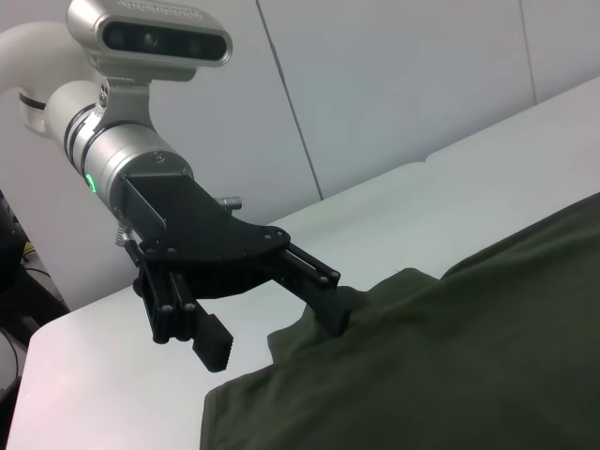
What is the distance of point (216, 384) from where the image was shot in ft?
1.683

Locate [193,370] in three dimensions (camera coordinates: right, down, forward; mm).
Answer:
(-106, 137, 543)

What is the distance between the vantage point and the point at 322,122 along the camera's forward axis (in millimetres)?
827

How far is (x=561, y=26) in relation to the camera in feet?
2.972

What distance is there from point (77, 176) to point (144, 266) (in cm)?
52.3

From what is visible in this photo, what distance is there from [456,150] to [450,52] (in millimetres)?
149

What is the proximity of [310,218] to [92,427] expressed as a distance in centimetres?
39.0

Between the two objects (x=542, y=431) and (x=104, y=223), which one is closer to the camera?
(x=542, y=431)

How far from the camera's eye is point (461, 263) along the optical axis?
21.77 inches

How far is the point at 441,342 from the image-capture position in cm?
45.1

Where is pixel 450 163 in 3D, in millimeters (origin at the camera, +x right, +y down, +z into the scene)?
(206, -90, 809)

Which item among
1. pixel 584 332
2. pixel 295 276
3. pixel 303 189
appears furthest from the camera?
pixel 303 189

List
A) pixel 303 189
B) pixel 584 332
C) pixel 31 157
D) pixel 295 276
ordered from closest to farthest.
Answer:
pixel 295 276 → pixel 584 332 → pixel 31 157 → pixel 303 189

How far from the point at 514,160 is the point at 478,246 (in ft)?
0.710

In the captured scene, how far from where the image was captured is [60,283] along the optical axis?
0.786 meters

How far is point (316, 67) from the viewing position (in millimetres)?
796

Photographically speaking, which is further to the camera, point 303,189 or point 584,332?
point 303,189

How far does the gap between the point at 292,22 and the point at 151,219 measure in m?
0.536

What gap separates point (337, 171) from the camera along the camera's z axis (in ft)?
2.824

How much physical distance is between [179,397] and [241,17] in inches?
19.00

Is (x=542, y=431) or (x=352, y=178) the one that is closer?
(x=542, y=431)

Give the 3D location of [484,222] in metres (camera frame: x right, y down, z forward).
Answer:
(0.194, -0.005, 0.619)

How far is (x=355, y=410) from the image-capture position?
1.359 feet
